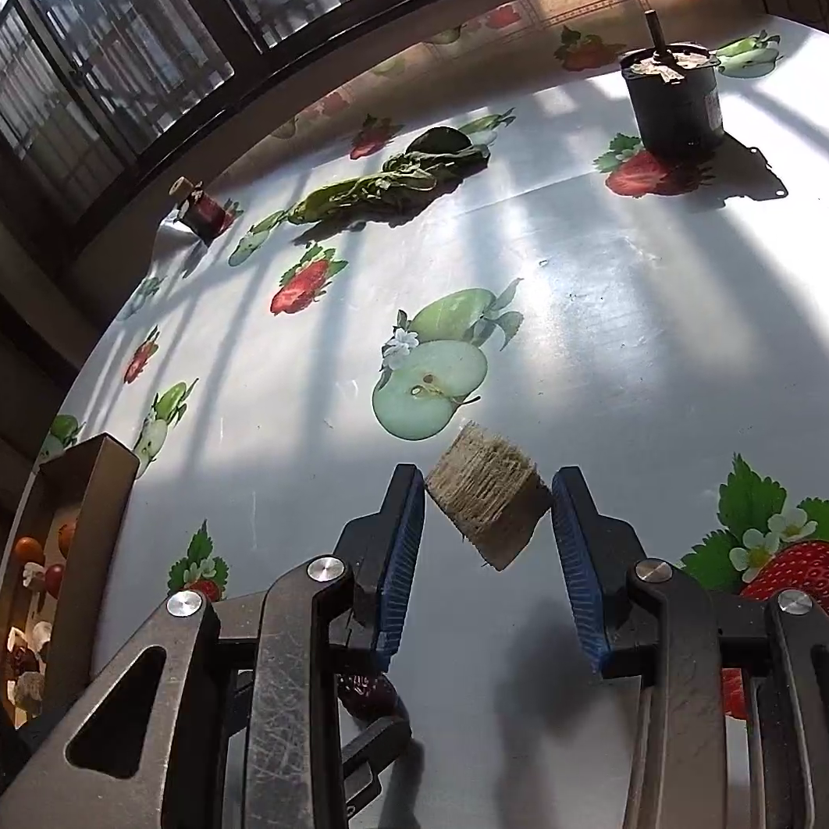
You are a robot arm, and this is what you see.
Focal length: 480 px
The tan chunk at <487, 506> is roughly 31 millimetres across.
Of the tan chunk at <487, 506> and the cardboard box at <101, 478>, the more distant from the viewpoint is the cardboard box.
